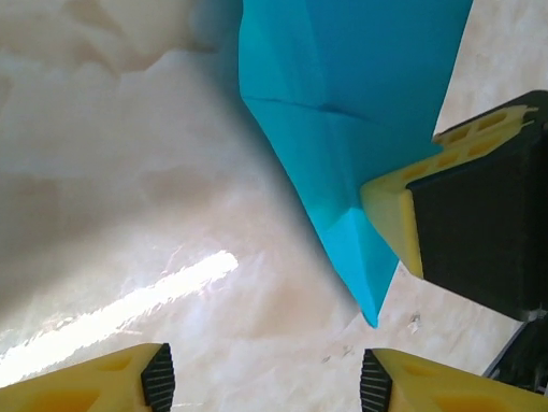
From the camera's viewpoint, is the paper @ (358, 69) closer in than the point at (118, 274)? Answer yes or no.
no
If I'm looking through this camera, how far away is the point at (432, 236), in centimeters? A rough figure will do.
14 centimeters
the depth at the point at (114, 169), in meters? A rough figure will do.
0.12 meters
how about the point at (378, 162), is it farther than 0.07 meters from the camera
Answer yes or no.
yes
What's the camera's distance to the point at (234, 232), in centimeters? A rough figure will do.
15 centimeters
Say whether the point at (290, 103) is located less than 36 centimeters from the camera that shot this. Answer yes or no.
yes
